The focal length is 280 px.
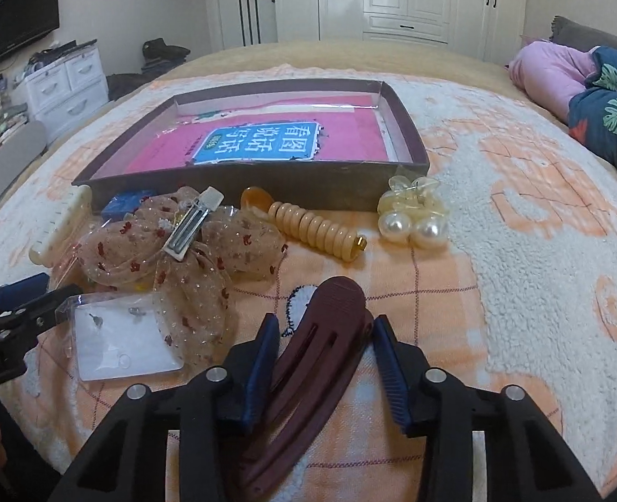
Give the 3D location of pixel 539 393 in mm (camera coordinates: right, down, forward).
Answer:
(107, 67, 82)

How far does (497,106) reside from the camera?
1.246 feet

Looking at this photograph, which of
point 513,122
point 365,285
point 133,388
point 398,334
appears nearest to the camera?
point 133,388

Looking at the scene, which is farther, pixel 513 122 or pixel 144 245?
pixel 513 122

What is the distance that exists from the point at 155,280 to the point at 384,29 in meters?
2.739

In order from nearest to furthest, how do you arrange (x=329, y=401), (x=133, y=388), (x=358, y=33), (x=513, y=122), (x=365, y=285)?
1. (x=133, y=388)
2. (x=329, y=401)
3. (x=365, y=285)
4. (x=513, y=122)
5. (x=358, y=33)

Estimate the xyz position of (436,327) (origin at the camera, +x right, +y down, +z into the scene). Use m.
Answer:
(0.060, 0.036, 0.116)

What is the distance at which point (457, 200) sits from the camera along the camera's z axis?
182 mm

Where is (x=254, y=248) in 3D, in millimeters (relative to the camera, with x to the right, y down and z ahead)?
(-27, -1, 134)

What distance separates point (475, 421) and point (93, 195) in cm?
29.1

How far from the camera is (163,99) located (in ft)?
1.550

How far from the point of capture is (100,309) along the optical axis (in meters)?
0.109

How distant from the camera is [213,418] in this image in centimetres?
5.9

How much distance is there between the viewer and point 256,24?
2.307 meters

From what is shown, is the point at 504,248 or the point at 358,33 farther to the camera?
the point at 358,33

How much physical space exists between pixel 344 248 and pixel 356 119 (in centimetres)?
21.2

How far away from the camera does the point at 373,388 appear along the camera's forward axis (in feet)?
0.326

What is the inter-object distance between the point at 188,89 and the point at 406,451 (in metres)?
0.672

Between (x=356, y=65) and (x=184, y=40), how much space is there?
2.695m

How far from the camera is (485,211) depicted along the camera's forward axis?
6.72 inches

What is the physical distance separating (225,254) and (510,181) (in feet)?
0.801

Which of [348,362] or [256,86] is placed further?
[256,86]

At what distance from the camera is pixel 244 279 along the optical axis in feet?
0.482
